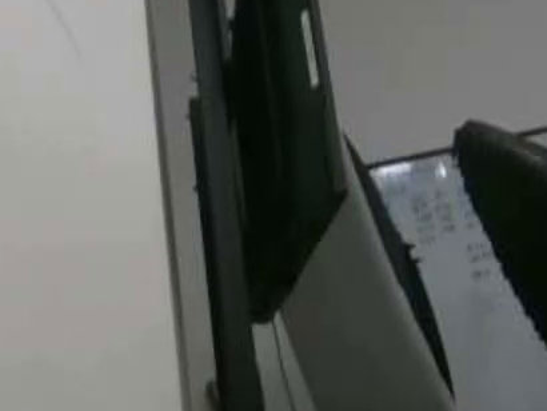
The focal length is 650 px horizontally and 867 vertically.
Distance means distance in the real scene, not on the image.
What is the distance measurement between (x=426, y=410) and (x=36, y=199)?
129.4 cm

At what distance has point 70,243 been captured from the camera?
849 mm

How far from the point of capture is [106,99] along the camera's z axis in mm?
881

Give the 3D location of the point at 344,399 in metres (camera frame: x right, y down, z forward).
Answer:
(0.202, 0.435, 2.124)

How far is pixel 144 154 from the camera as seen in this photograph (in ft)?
2.874

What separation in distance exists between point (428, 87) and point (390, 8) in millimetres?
328

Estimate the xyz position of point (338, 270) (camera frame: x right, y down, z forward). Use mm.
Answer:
(170, 131, 1924)

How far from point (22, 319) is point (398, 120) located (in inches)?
98.31

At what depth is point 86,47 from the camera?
2.914 ft

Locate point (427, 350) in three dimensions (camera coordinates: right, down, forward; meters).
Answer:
(0.373, 0.267, 1.798)

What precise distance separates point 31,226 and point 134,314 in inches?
6.56

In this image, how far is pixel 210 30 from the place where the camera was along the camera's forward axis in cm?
102.6

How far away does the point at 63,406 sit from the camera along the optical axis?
818 mm

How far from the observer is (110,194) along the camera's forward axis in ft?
2.833

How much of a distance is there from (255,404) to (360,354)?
1051 mm

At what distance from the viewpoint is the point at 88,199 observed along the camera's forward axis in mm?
859

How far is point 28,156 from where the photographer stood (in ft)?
2.816

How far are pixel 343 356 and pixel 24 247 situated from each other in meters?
1.353
